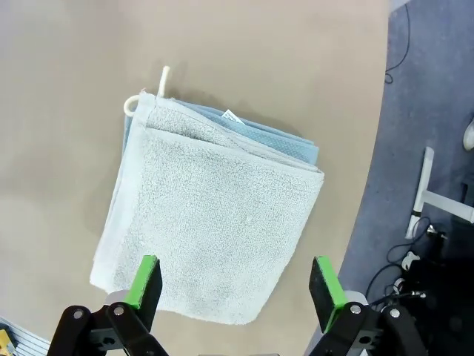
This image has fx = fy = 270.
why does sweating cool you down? Evaporating sweat carries heat away from the skin.
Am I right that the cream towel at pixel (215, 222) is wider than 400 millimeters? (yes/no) no
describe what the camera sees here A gripper with two black and green fingers is above a tan table holding a pale folded towel on top of a bluer one, with a dark floor and cables off to the right.
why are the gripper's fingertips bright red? They aren't red, the fingertips have bright green on them.
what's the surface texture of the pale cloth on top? Fuzzy, looped terry texture
